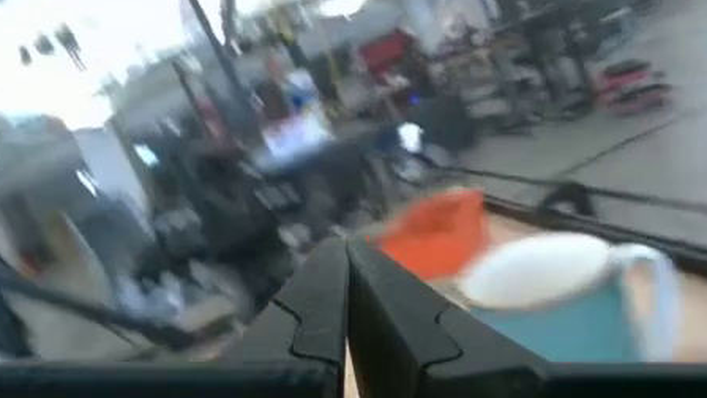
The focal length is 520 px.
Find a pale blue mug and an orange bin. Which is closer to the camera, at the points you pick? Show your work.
Pale blue mug: pixel (540, 286), depth ≈ 29.6 cm
Orange bin: pixel (436, 237), depth ≈ 62.8 cm
Compare the depths: 29.6 < 62.8
Closer: pale blue mug
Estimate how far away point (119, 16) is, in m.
3.569
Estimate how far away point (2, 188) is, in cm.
365.6
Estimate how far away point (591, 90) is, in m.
3.853
